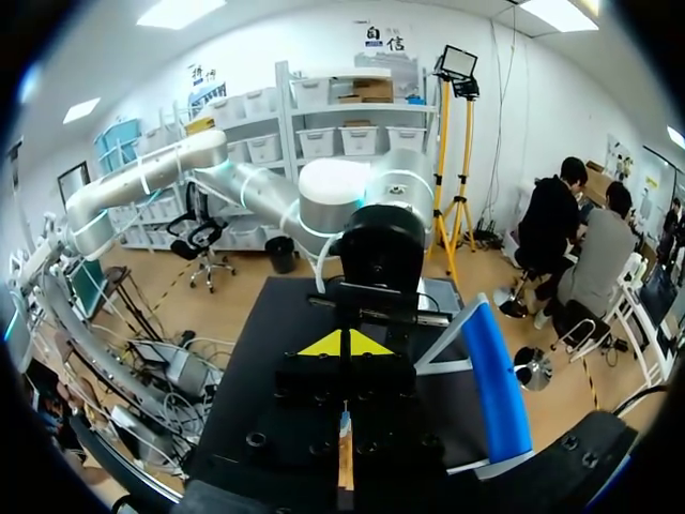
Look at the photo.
**Question:** How far into the scene is pixel (489, 276), counting from the camera, in feet? Reply in plain English.
**Answer:** In camera coordinates, pixel (489, 276) has a depth of 6.0 feet.

**Question:** Are the camera and pixel (422, 319) less than 0.39 feet apart?
**Answer:** nope

**Question:** Does the camera see pixel (440, 106) at a greater distance than pixel (490, 215)?
**Answer:** nope

**Question:** How far from the camera would you say pixel (490, 243) is, in feet? Reply in plain English.
**Answer:** The distance between the camera and pixel (490, 243) comes out to 7.3 feet.

**Question:** Pixel (490, 243) to pixel (490, 215), how far, in feet? Reply in plain English.
**Answer:** Between pixel (490, 243) and pixel (490, 215), the distance is 1.1 feet.

